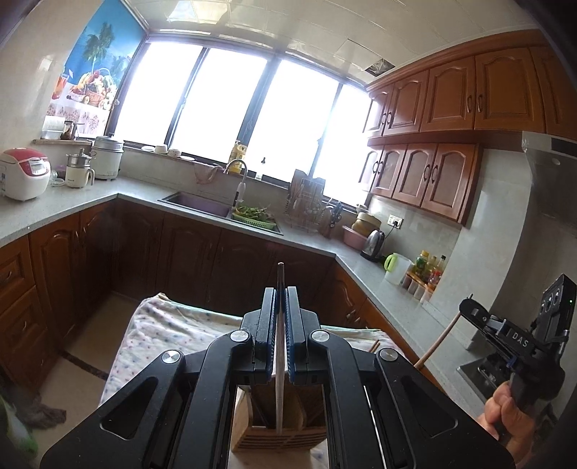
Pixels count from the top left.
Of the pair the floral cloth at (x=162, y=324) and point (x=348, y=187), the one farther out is point (x=348, y=187).
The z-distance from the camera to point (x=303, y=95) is 1.7 meters.
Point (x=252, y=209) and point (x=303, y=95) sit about 1.2 meters from each other.
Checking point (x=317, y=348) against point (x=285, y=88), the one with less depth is point (x=317, y=348).
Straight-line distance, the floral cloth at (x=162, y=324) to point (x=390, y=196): 1.5 meters.
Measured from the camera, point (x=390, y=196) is 1.4 meters away.
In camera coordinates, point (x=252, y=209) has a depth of 1.4 meters.
